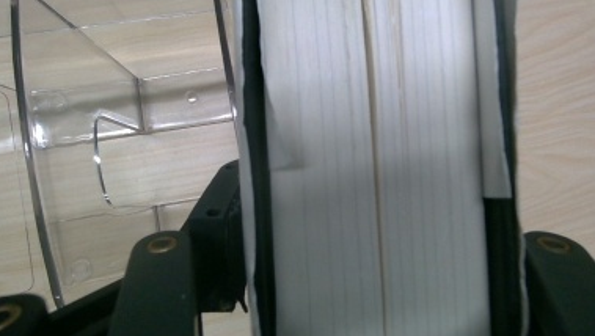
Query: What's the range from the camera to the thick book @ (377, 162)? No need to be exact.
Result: 7 centimeters
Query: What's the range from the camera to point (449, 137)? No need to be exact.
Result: 7 centimeters
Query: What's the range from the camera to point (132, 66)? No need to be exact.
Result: 25 centimeters
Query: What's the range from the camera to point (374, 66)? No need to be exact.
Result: 6 centimeters
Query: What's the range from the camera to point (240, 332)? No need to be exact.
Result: 26 centimeters
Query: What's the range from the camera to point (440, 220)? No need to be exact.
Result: 7 centimeters
